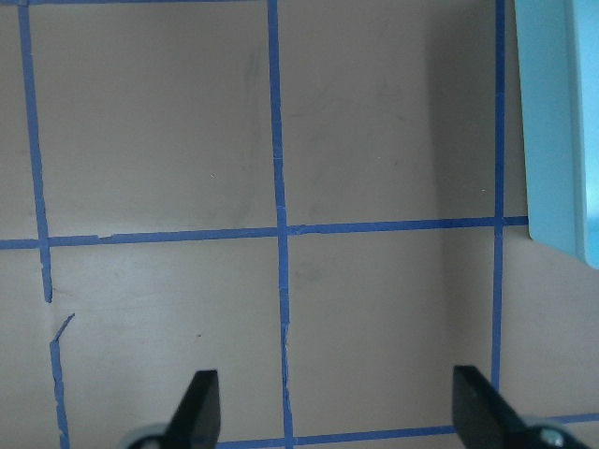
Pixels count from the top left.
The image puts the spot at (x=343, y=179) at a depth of 46.1 cm.
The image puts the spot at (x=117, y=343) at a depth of 46.7 cm.
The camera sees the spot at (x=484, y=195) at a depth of 47.3 cm.
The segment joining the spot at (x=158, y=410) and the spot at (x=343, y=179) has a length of 32.5 cm.
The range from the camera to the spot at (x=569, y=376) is 50.7 cm.
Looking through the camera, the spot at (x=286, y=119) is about 45.0 cm away.
